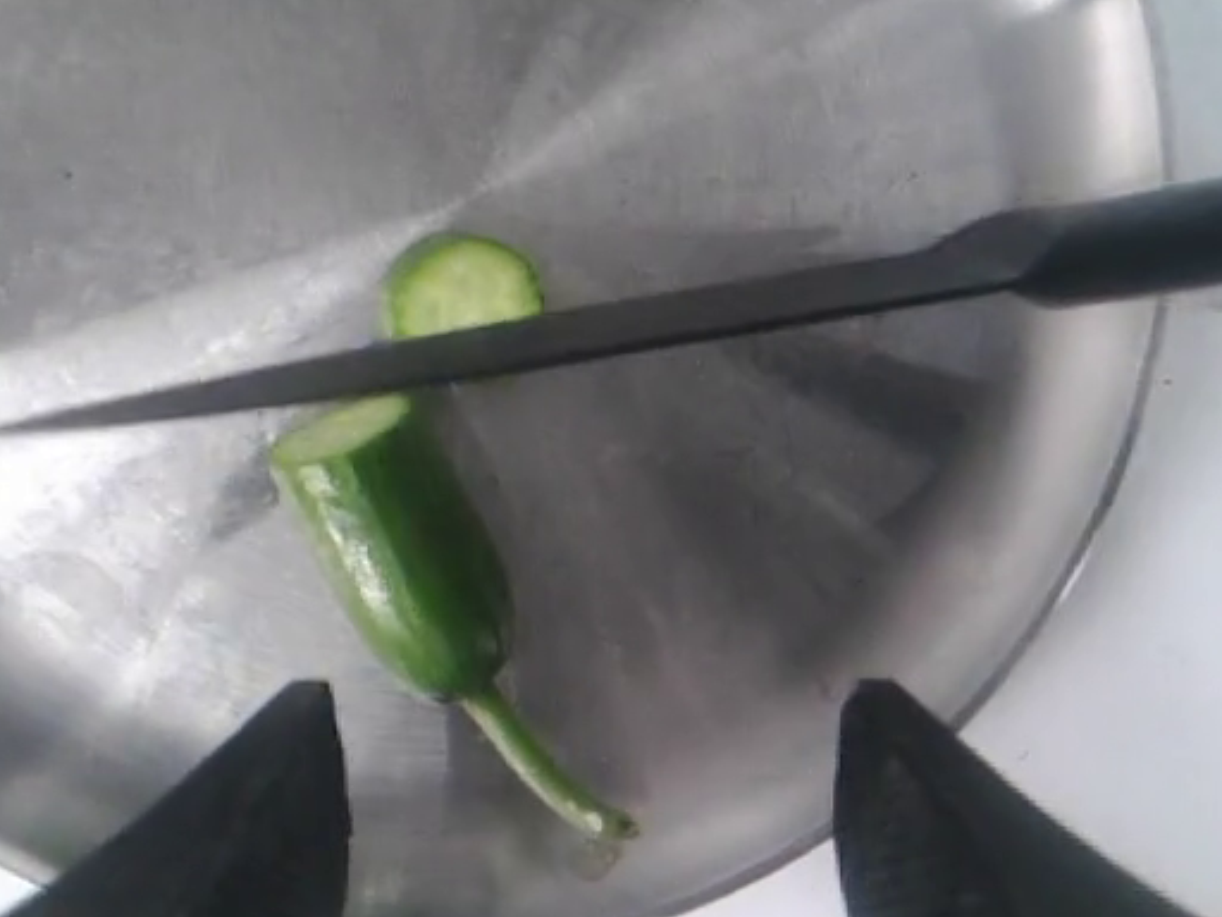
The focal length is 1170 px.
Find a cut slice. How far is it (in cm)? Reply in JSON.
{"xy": [459, 285], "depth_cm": 19.8}
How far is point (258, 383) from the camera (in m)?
0.201
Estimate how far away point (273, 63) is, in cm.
20.6
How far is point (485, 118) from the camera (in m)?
0.213
